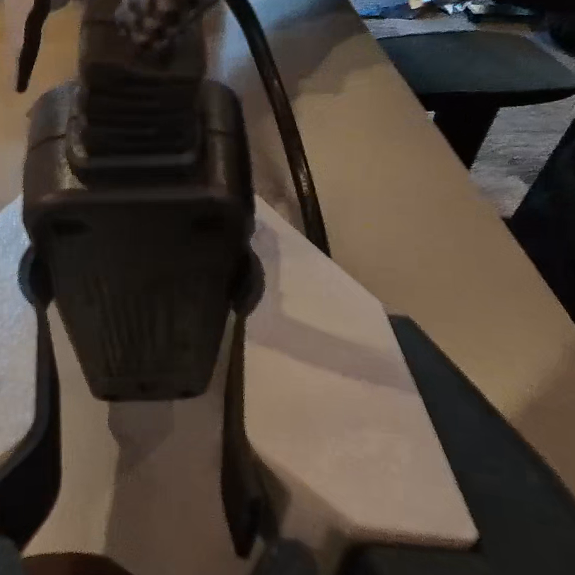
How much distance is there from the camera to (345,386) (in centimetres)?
8.6

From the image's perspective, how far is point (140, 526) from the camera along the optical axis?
0.549 ft

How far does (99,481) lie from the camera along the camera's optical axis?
6.74 inches

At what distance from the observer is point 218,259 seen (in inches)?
4.07

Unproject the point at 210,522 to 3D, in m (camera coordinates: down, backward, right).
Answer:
(0.069, -0.174, -0.025)

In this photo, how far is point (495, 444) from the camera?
3.24 inches

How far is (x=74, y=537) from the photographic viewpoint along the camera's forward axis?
0.524 feet

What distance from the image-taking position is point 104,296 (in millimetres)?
108

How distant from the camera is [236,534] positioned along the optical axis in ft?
0.520

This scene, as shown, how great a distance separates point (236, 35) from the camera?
1.202 ft
